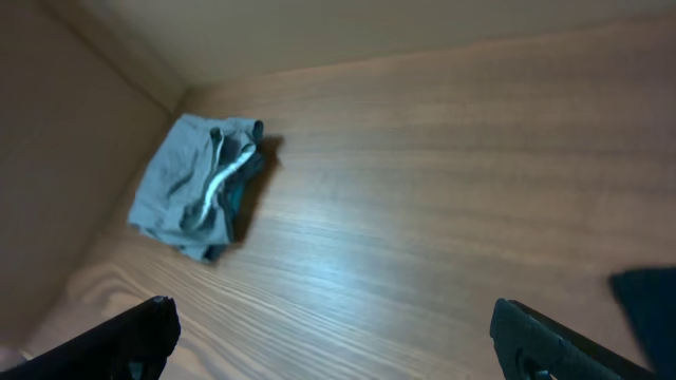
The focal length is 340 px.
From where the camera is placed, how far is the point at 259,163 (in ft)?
2.202

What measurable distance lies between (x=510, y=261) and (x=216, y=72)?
2.828 feet

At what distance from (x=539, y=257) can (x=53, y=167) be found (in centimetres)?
95.9

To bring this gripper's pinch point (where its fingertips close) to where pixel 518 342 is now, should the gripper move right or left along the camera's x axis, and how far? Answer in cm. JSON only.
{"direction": "right", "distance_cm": 4.5}

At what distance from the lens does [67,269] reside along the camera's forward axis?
816 millimetres

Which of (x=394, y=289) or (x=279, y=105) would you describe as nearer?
(x=394, y=289)

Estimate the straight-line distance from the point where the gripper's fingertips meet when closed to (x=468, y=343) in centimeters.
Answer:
34.5

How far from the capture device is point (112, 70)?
853mm

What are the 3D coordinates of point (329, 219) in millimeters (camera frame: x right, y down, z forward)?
(-9, 48, 549)

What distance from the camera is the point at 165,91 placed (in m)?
0.979

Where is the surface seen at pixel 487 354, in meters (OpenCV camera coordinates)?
(0.163, 0.177, 0.363)

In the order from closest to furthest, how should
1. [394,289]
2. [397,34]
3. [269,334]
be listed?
[394,289] < [269,334] < [397,34]

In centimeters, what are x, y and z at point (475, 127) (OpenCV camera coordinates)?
(21.0, -9.2, 51.0)

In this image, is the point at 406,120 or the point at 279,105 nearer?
the point at 406,120

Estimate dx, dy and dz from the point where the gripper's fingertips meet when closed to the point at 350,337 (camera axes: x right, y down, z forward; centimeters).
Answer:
(2.0, 15.6, 34.4)

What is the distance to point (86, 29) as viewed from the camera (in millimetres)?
796

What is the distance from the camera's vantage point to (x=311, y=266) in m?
0.520

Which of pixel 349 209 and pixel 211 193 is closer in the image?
pixel 349 209

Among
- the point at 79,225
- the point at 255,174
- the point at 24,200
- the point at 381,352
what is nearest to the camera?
the point at 381,352

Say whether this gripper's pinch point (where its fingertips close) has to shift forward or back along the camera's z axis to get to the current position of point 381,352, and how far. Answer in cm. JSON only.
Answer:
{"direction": "forward", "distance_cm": 31.8}

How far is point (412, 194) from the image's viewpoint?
1.647ft

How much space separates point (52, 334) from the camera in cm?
73.7

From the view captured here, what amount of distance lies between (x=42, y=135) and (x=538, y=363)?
97.4cm

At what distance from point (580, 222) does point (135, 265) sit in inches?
31.01

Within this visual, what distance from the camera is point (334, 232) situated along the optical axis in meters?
0.532

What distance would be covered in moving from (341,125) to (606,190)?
0.413 metres

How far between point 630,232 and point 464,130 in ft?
0.781
